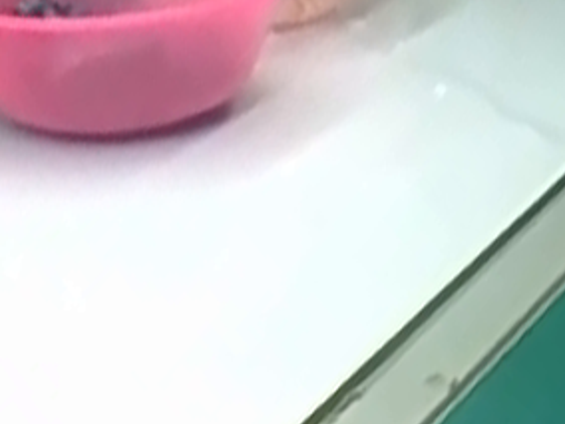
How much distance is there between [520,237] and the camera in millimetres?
790

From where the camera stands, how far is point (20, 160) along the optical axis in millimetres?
803

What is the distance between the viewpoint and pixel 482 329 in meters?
0.751

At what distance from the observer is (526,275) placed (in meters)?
0.738

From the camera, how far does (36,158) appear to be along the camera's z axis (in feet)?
2.660

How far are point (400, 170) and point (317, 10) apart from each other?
0.546 feet

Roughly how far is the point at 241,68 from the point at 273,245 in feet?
0.309

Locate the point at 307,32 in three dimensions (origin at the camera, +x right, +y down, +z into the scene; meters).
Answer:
(0.015, -0.107, 0.953)

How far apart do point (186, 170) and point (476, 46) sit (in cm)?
26.0

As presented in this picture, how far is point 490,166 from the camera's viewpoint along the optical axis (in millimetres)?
808

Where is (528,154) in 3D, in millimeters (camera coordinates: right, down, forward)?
(125, -29, 801)

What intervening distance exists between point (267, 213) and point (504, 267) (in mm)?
128

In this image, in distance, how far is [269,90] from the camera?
86.7 cm

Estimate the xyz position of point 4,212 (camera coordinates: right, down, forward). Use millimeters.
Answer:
(-132, 0, 760)

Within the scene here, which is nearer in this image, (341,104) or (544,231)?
(544,231)

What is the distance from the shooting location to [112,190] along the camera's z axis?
82.0 centimetres

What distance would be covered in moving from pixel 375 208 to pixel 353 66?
10.7 centimetres

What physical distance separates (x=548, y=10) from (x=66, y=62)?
1.107ft

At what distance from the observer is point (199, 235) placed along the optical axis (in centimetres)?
80.7
